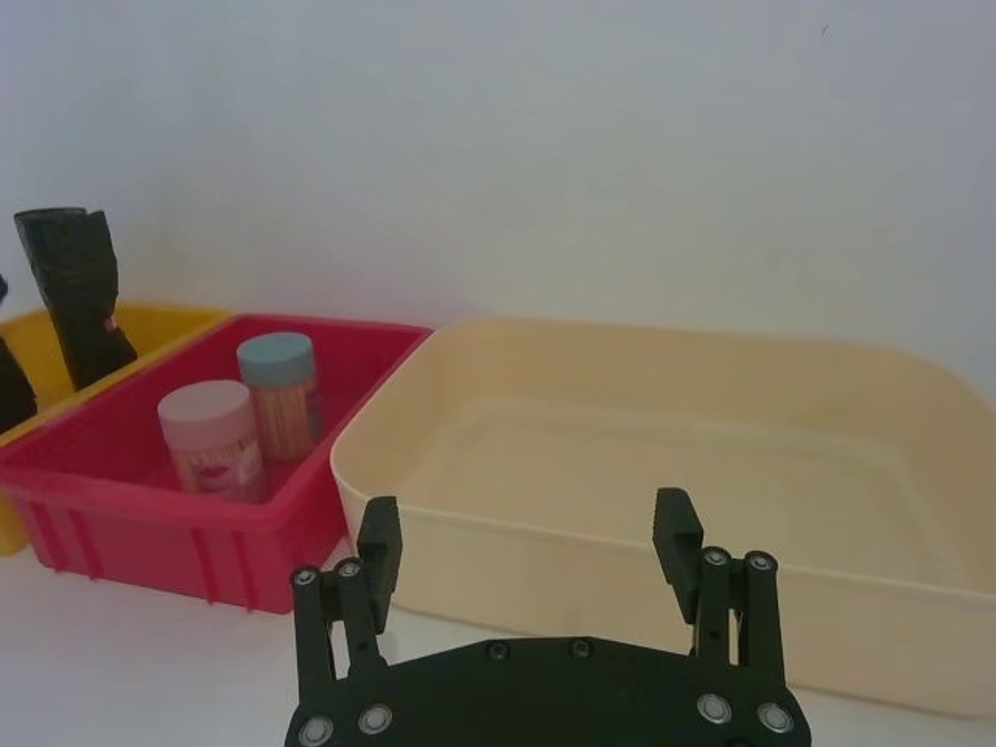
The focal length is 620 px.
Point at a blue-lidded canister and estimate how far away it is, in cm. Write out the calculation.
Location: (277, 369)
Edge pixels: (271, 333), (296, 458)
Apparent size = √((296 - 271)² + (458 - 333)²) = 127 px
True size ≈ 9.0 cm
Depth = focal length · true size / apparent size = 620 · 9.0 / 127 = 43.9 cm
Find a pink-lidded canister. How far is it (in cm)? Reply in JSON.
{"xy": [209, 420], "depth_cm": 33.4}
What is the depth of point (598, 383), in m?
0.488
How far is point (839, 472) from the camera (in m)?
0.427
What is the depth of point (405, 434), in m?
0.409
